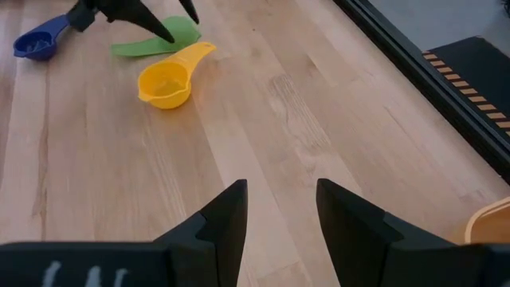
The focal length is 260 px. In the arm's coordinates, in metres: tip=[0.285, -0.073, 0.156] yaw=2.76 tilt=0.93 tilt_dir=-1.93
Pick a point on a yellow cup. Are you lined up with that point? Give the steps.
Yellow cup: pixel (165, 76)
Where the gripper would land, going straight down: (271, 257)
Gap right in the image ≈ -0.138 m
Gap up in the image ≈ 0.223 m
Image right, in the arm's axes = (cos(yaw), sin(yaw)) = (cos(2.76), sin(2.76)) = (-0.928, 0.372)
Image up, in the arm's axes = (-sin(yaw), cos(yaw)) = (-0.372, -0.928)
Move = gap right * image right + gap up * image up = -0.138 * (-0.928, 0.372) + 0.223 * (-0.372, -0.928) = (0.045, -0.258) m
Goal = tip + move = (0.285, -0.073) + (0.045, -0.258) = (0.330, -0.331) m
Distance to move = sqrt(0.045^2 + (-0.258)^2) = 0.262 m
Lined up (within 0.02 m)? 0.262 >= 0.02, so no
